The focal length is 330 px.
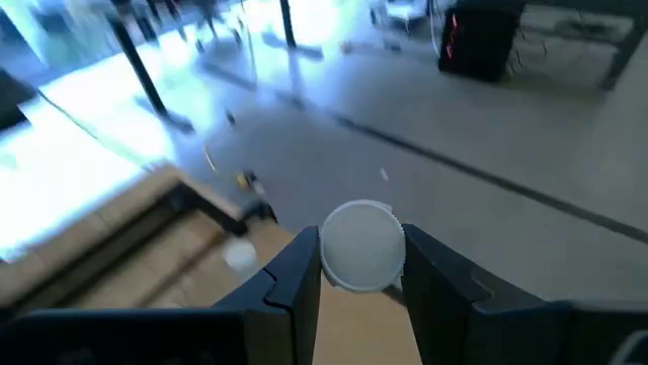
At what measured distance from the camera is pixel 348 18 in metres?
3.348

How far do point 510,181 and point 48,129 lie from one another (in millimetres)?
2901

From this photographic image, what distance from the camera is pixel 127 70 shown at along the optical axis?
2.881 meters

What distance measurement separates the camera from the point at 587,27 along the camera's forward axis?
2292 millimetres

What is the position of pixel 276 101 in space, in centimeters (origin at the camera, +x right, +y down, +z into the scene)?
(-39.3, -58.8, 237.4)

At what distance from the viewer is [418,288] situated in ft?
0.270

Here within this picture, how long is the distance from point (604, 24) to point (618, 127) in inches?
33.66

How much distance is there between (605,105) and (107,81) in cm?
373.0

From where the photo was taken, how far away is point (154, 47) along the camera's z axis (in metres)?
3.145

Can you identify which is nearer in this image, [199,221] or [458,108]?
[199,221]

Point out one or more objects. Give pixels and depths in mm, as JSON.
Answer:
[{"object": "white-capped bottle", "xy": [361, 246], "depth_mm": 90}]

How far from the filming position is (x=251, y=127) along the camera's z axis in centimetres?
218.4

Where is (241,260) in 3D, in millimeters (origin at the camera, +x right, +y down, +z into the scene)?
(-95, 81, 348)

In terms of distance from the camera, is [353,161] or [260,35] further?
[260,35]

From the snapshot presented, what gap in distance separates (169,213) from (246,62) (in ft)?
8.396

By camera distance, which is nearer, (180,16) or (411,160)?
(411,160)

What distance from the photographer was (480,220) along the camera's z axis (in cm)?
152.1

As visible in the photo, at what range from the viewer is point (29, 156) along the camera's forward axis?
201.3 cm
